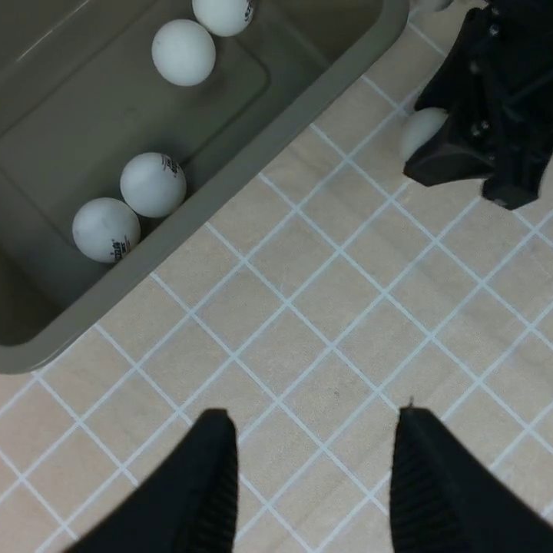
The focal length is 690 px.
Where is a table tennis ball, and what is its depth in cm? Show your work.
Location: (182, 41)
Endpoints: (152, 52), (215, 52)
Apparent span = 215 - 152 = 63 px
Physical span ≈ 4.0 cm
Depth = focal length * physical span / apparent span = 690 * 4.0 / 63 = 43.8 cm
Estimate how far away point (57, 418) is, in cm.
43.5
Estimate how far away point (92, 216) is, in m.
0.424
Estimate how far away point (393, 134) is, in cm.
45.9
